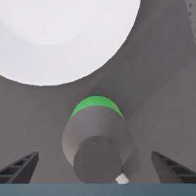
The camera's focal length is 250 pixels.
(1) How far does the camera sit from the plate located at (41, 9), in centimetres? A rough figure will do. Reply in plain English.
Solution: The distance from the camera to the plate located at (41, 9) is 28 centimetres.
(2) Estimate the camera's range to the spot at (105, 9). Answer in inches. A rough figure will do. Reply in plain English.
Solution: The distance between the lens and the spot at (105, 9) is 11 inches.
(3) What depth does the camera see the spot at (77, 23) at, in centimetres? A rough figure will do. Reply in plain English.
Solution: From where the picture was taken, the spot at (77, 23) is about 29 centimetres away.
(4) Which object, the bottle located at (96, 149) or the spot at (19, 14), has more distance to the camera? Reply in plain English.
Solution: Ranking the bottle located at (96, 149) and the spot at (19, 14) by depth, the farther comes out as the spot at (19, 14).
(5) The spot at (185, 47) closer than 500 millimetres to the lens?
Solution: Yes
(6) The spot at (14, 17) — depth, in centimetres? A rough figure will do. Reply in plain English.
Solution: The spot at (14, 17) lies at roughly 28 centimetres from the camera.
